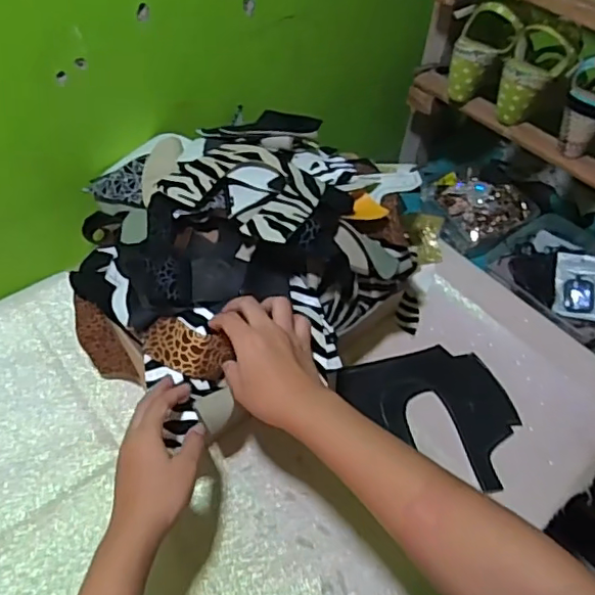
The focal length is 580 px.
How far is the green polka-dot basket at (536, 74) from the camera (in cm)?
82.8
